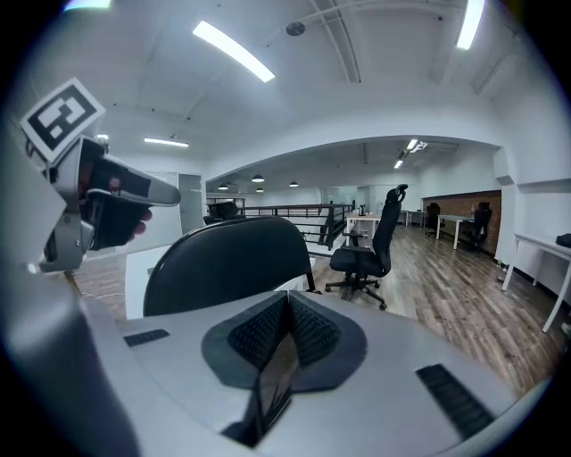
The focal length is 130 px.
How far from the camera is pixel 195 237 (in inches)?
7.12

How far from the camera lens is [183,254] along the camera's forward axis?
15.9cm

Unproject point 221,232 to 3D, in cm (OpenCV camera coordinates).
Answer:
(-11.4, 1.3, 21.9)

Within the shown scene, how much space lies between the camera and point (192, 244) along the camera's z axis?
17.3cm

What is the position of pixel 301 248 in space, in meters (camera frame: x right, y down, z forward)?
(0.042, 0.074, 0.410)

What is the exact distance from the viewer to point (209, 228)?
0.204 meters

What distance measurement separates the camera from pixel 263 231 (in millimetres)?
302

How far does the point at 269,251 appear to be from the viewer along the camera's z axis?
0.308 metres

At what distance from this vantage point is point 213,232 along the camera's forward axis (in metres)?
0.207

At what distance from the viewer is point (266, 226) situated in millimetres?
312

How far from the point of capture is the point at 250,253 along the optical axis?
263mm
